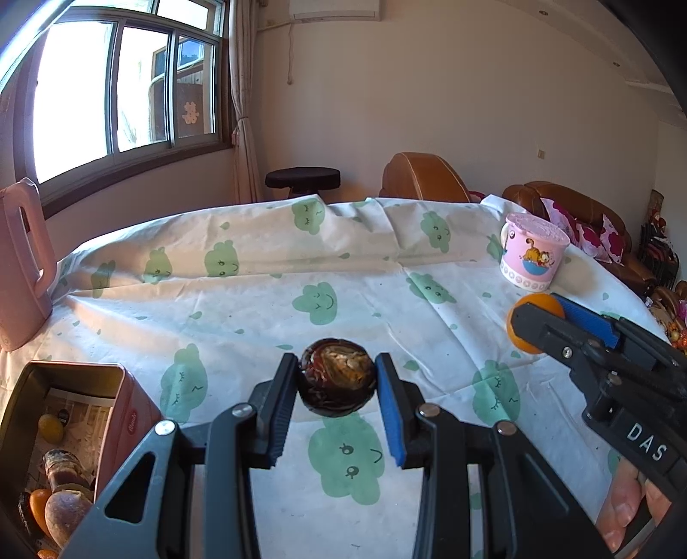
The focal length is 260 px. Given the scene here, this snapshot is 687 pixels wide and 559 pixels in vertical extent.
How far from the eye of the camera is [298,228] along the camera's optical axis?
319 mm

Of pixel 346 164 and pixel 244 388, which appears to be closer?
pixel 244 388

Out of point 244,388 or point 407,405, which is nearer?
point 407,405

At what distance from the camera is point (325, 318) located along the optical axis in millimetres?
241

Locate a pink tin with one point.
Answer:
(65, 429)

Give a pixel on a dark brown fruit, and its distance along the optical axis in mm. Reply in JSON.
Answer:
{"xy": [336, 382], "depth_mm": 102}

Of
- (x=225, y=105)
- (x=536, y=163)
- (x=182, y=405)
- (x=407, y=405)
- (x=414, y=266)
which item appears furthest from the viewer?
(x=536, y=163)

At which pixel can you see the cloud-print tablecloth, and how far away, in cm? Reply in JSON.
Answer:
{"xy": [258, 293], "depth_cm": 27.0}

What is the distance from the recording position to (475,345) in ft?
0.668

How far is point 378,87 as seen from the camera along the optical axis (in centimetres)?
173.6

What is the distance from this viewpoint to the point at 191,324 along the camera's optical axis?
222 mm

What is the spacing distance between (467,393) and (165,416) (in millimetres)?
221

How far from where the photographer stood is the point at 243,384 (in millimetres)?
173

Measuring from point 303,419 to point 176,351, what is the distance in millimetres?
125

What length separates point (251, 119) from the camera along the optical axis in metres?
1.865

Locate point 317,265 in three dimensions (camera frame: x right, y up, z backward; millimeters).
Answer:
(-22, 35, -310)

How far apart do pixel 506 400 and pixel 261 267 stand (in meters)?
0.278

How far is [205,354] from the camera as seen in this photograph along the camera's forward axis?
0.191 meters

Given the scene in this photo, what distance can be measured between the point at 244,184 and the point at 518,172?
8.537 feet

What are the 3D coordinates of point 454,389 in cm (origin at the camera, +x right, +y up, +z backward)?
(8.8, -7.0, -17.2)
